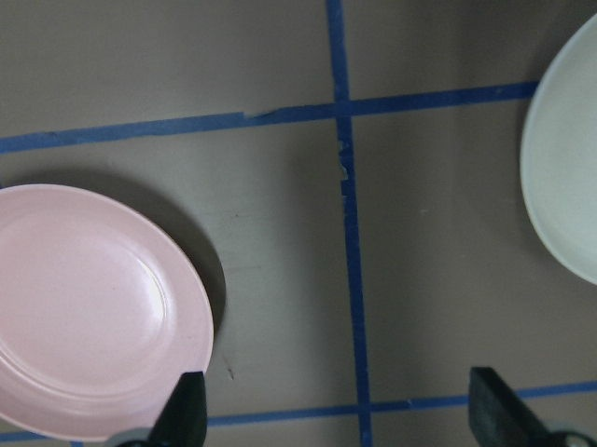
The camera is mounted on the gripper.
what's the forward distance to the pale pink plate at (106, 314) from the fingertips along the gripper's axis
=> 15.9 cm
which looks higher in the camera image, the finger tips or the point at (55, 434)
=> The finger tips
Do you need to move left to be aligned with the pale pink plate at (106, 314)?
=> Yes
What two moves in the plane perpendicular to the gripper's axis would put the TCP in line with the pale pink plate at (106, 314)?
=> 15.8 cm to the left, 2.7 cm down
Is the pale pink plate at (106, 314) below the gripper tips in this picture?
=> No
